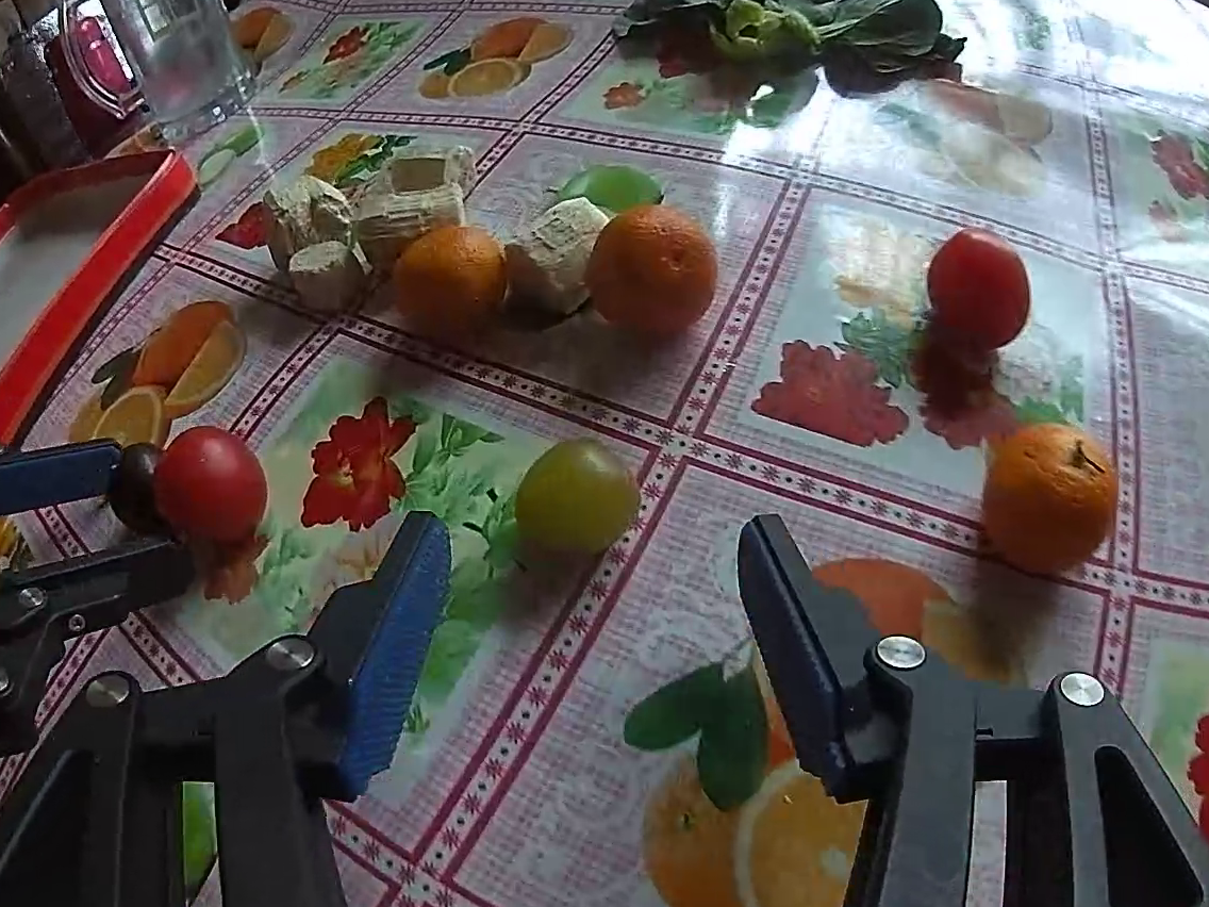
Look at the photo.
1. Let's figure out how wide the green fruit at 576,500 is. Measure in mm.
Around 27 millimetres.
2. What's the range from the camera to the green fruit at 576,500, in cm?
Around 13.8 centimetres.
